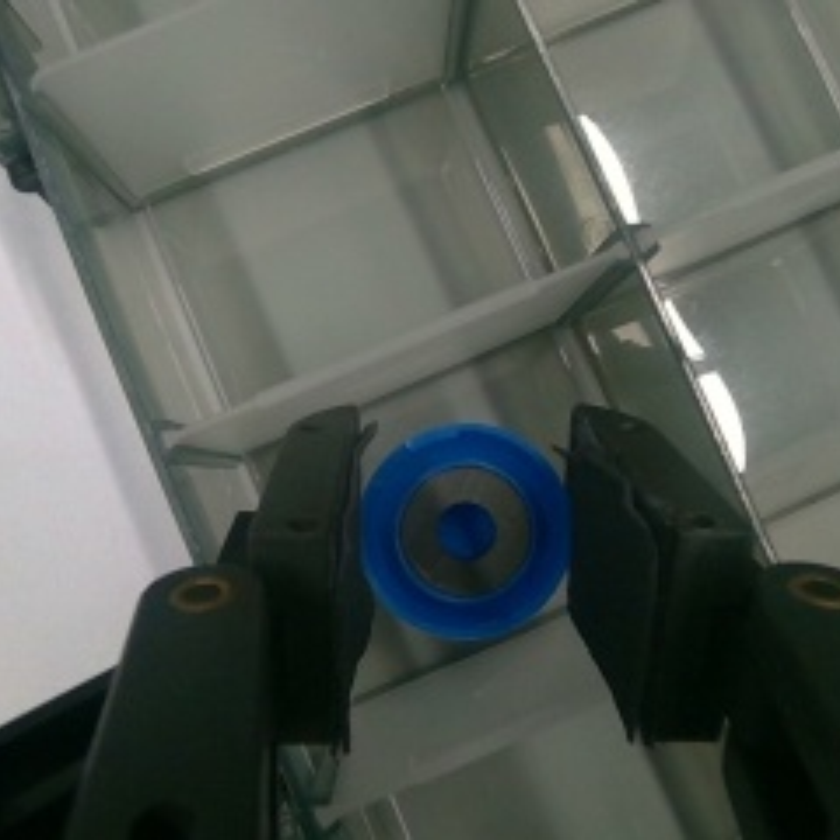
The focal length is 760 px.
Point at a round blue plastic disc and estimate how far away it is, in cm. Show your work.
Position in the image: (463, 498)
Opposite edges: (467, 425), (467, 638)
Span in pixels = 638 - 425 = 213 px
True span ~ 2.6 cm
Depth = focal length * true span / span in pixels = 760 * 2.6 / 213 = 9.3 cm
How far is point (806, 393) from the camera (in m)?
0.135
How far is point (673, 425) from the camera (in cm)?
10.6
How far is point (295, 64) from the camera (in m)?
0.114
